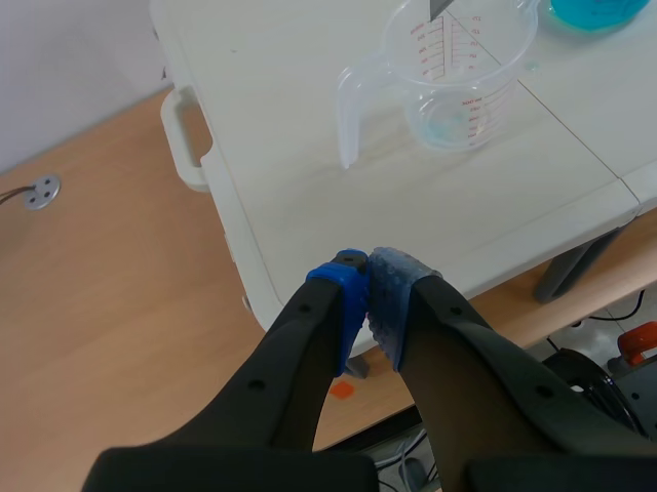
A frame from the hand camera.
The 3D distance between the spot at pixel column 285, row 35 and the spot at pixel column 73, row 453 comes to 576 millimeters.
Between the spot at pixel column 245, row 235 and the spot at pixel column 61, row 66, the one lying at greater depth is the spot at pixel column 61, row 66.
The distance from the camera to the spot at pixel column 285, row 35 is 418 millimeters.
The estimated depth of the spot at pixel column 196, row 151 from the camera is 397 millimeters.
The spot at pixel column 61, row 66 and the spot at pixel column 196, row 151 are 480 millimeters apart.
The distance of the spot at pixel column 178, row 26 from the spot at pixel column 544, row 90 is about 399 millimeters.
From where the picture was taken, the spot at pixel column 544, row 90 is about 317 millimeters away.
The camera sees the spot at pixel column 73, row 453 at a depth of 519 millimeters.
